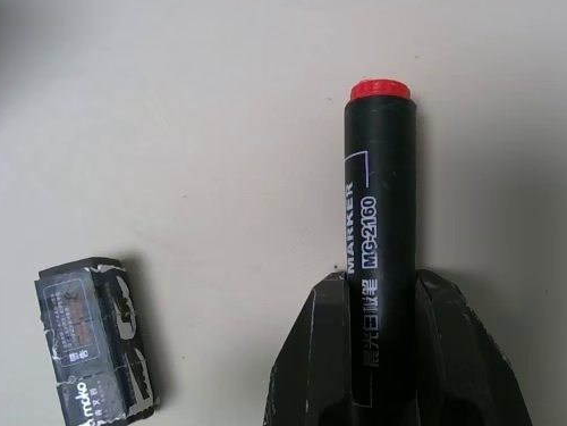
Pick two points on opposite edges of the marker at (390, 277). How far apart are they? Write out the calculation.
Real span ~ 1.7 cm
Endpoints: (347, 278), (415, 277)
Apparent span = sqrt((415 - 347)**2 + (278 - 277)**2) = 68 px
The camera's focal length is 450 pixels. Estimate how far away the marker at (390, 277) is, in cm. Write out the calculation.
Distance = focal length * real span / apparent span = 450 * 1.7 / 68 = 11.2 cm
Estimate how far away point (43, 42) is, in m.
0.122
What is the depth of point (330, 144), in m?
0.120
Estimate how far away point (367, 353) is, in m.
0.109
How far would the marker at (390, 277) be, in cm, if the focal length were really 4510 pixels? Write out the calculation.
Distance = focal length * real span / apparent span = 4510 * 1.7 / 68 = 112.8 cm
